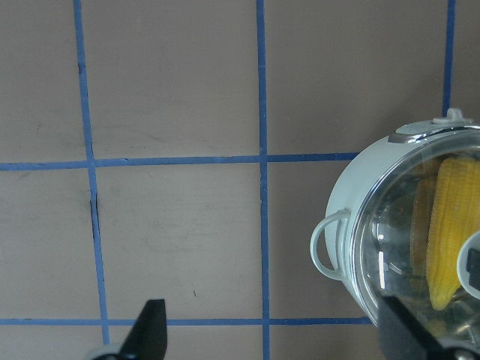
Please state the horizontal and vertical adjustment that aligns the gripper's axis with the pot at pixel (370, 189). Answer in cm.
11.4 right, 3.0 up
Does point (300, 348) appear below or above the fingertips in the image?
below
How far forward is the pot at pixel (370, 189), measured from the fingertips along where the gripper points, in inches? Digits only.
7.3
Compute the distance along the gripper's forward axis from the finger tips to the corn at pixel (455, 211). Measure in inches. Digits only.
8.7
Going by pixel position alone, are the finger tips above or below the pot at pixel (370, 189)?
below
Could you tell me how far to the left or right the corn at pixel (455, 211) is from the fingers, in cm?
22.3 right
